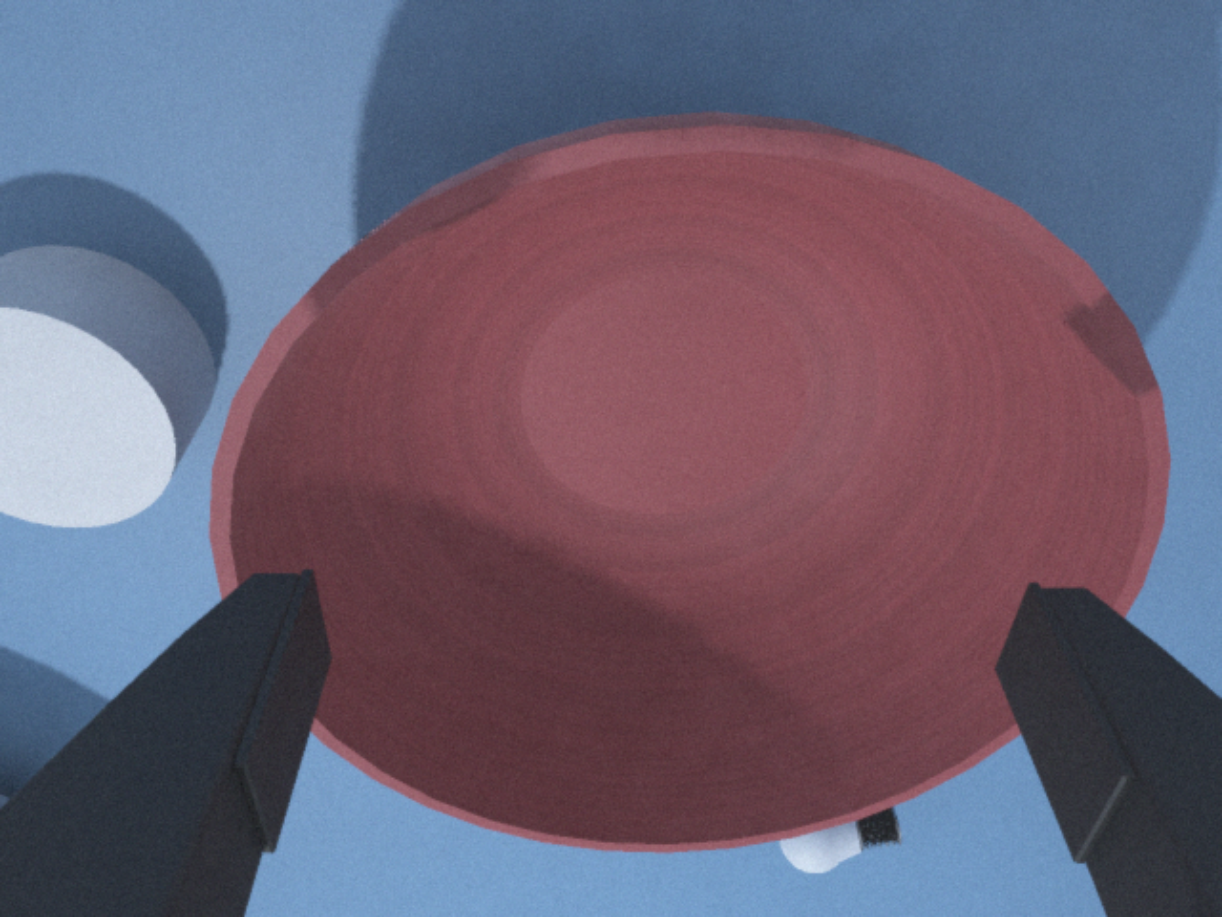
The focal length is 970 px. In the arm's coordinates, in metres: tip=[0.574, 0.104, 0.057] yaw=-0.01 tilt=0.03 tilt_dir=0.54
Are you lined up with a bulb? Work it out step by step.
Bulb: at (841, 841)
Going straight down, the gripper lands at: (636, 301)
Error right in the picture ≈ 0.065 m
Error up in the picture ≈ -0.164 m
Picture right, in the arm's axes = (cos(yaw), sin(yaw)) = (cos(-0.01), sin(-0.01)) = (1.000, -0.010)
Picture up, in the arm's axes = (-sin(yaw), cos(yaw)) = (0.010, 1.000)
Move = error right · picture right + error up · picture up = 0.065 · (1.000, -0.010) + (-0.164) · (0.010, 1.000) = (0.063, -0.165) m
Target = tip + move = (0.574, 0.104) + (0.063, -0.165) = (0.637, -0.061) m
Distance to move = √(0.063² + (-0.165)²) = 0.177 m
Lined up (within 0.02 m)? 0.177 ≥ 0.02, so no
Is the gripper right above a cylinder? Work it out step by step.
Cylinder: at (92, 386)
Going straight down, the gripper lands at: (636, 301)
Error right in the picture ≈ -0.097 m
Error up in the picture ≈ -0.007 m
Picture right, in the arm's axes = (cos(yaw), sin(yaw)) = (cos(-0.01), sin(-0.01)) = (1.000, -0.010)
Picture up, in the arm's axes = (-sin(yaw), cos(yaw)) = (0.010, 1.000)
Move = error right · picture right + error up · picture up = -0.097 · (1.000, -0.010) + (-0.007) · (0.010, 1.000) = (-0.097, -0.006) m
Target = tip + move = (0.574, 0.104) + (-0.097, -0.006) = (0.477, 0.098) m
Distance to move = √((-0.097)² + (-0.006)²) = 0.097 m
Lined up (within 0.02 m)? 0.097 ≥ 0.02, so no
